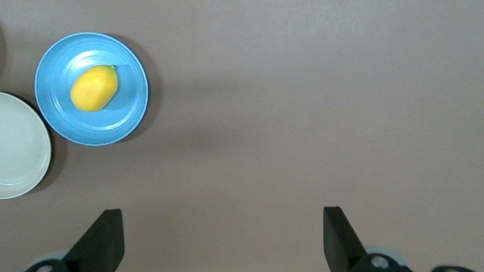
**left or right to line up w/ the lemon?**
left

**Distance from the jaw tips to the lemon along the approach axis in inches? A rough figure will do. Just the number.**
15

**On the wrist camera, does the arm need to shift up or down to be pointed dead at the lemon?**
up

